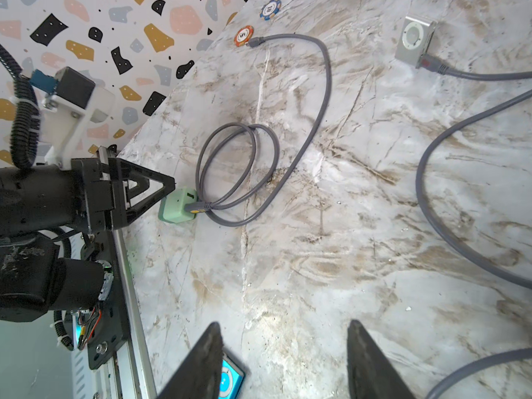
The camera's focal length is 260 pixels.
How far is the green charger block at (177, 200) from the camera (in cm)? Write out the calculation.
True size ≈ 4.3 cm
Edge pixels: (176, 222), (179, 188)
Size in the image = √((179 - 176)² + (222 - 188)²) = 34 px
Distance = focal length × true size / size in the image = 260 × 4.3 / 34 = 32.9 cm
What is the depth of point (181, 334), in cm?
29.3
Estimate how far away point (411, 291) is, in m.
0.202
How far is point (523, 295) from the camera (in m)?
0.171
